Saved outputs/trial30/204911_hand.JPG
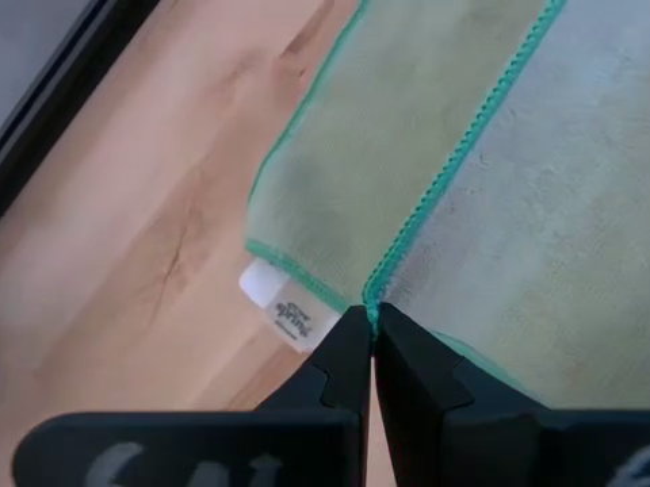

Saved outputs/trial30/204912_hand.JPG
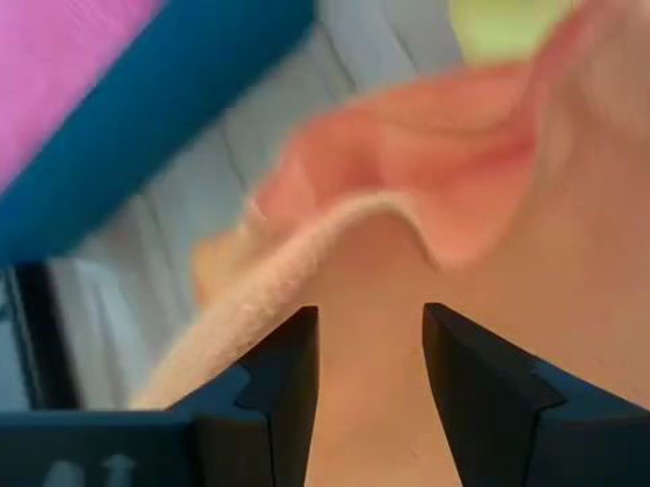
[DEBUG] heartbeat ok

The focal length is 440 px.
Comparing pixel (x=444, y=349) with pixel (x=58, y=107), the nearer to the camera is pixel (x=444, y=349).
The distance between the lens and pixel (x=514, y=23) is 13.5 cm.
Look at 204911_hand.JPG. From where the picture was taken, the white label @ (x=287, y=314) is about 19.9 cm away.
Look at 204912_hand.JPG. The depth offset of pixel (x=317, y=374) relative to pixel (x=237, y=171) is -11.3 cm.
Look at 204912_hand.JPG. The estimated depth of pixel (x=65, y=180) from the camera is 21.7 cm.
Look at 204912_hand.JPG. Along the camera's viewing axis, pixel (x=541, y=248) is 13.6 cm out.
